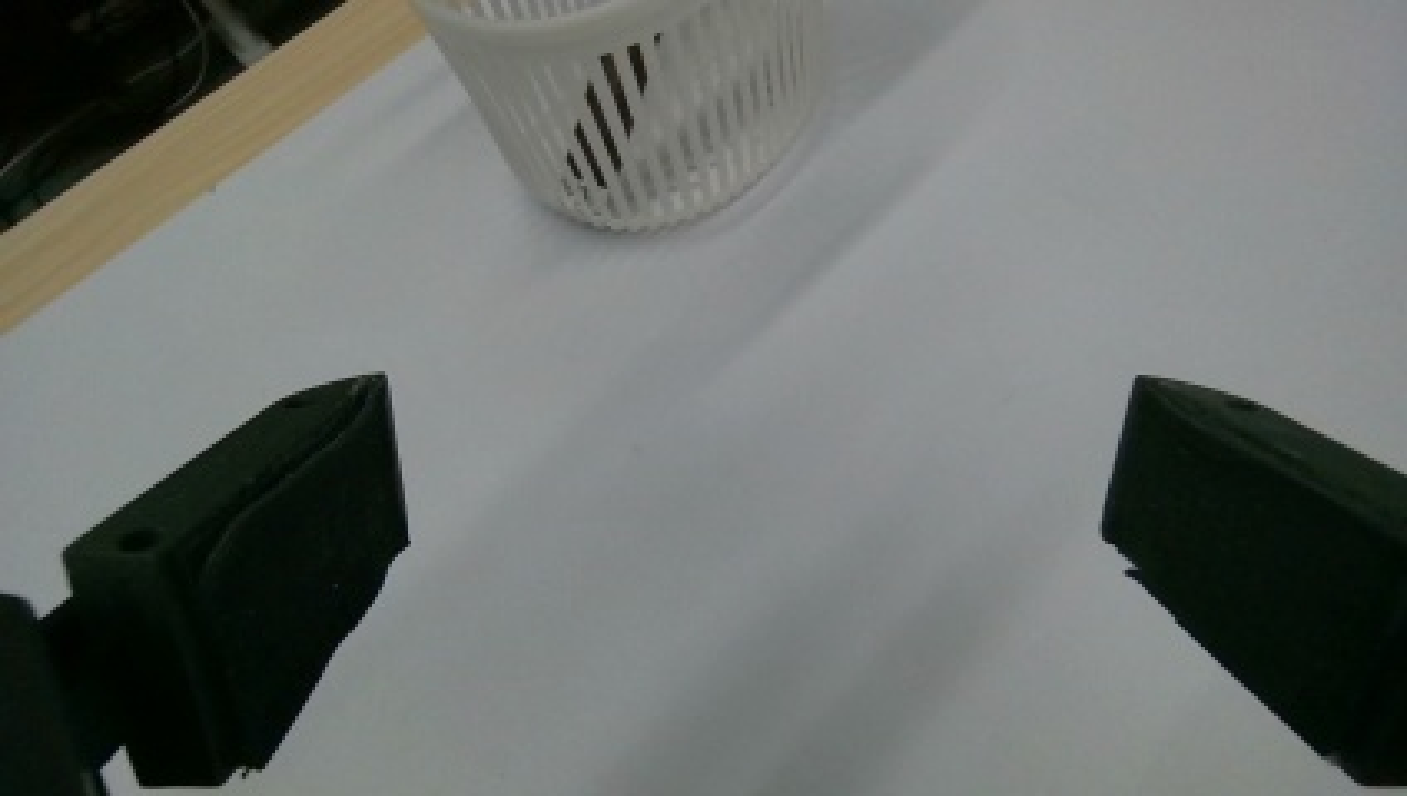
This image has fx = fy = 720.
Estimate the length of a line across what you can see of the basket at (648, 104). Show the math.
Physical span ≈ 11.6 cm
Edge pixels: (482, 116), (811, 116)
Apparent span = 811 - 482 = 329 px
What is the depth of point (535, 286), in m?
0.252
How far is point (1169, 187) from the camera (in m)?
0.232
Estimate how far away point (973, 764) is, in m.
0.167
